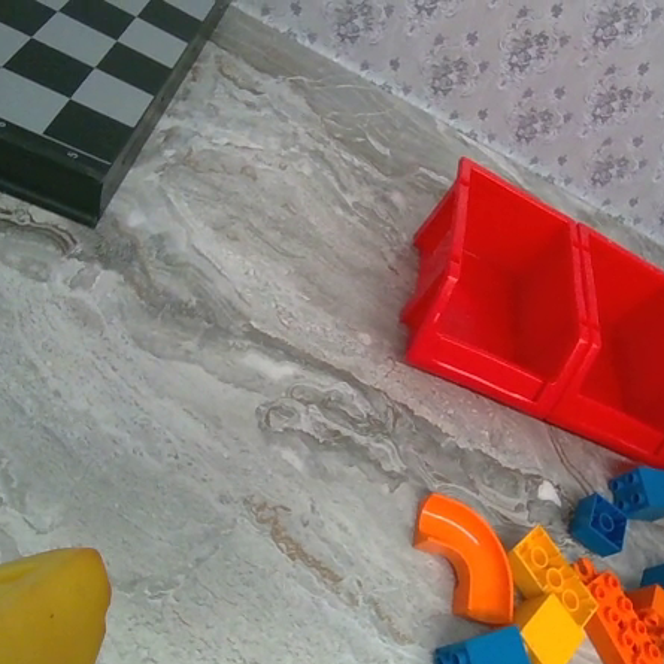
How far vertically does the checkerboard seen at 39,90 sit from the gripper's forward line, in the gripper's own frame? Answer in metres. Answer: up by 0.068
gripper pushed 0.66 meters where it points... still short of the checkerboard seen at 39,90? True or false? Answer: false
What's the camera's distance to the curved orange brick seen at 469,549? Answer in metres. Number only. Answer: 0.362
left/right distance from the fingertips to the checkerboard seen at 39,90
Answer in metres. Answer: left by 0.222
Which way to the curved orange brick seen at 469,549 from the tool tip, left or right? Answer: right
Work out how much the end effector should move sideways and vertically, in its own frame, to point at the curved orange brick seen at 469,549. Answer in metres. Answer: right by 0.046, down by 0.191
